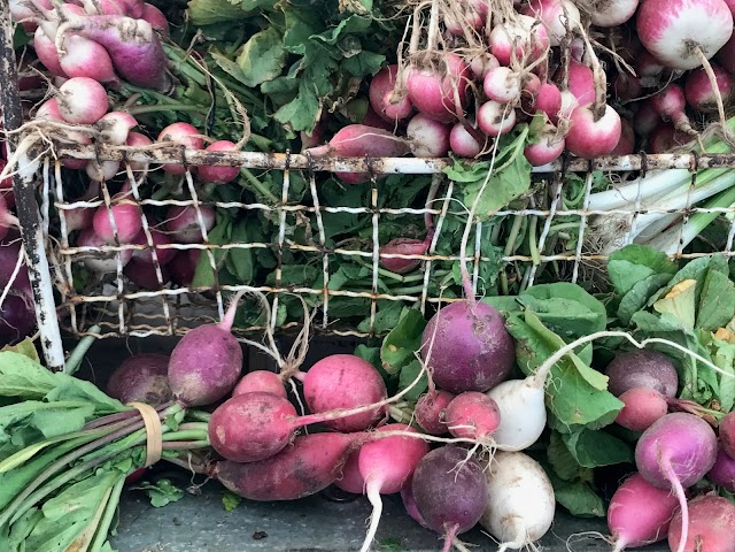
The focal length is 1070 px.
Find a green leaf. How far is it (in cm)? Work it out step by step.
Pixel: (597, 449)
Edge pixels: (562, 439), (632, 455)
Apparent span = √((632 − 562)² + (455 − 439)²) = 72 px
Actual span ≈ 4.4 cm
Distance = focal length × actual span / apparent span = 1070 × 4.4 / 72 = 65.4 cm
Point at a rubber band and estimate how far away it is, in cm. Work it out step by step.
Pixel: (151, 431)
Edge pixels: (144, 403), (156, 461)
Apparent span = √((156 − 144)² + (461 − 403)²) = 59 px
Actual span ≈ 3.6 cm
Distance = focal length × actual span / apparent span = 1070 × 3.6 / 59 = 65.3 cm
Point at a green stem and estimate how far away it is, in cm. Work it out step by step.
Pixel: (80, 351)
Edge pixels: (66, 373), (97, 326)
Apparent span = √((97 − 66)² + (373 − 326)²) = 56 px
Actual span ≈ 3.8 cm
Distance = focal length × actual span / apparent span = 1070 × 3.8 / 56 = 72.6 cm
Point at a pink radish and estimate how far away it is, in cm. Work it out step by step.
Pixel: (124, 46)
Edge pixels: (67, 13), (171, 82)
Apparent span = √((171 − 67)² + (82 − 13)²) = 125 px
Actual span ≈ 7.9 cm
Distance = focal length × actual span / apparent span = 1070 × 7.9 / 125 = 67.6 cm
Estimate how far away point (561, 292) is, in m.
0.680
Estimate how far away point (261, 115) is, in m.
0.738
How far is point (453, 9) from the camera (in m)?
0.650
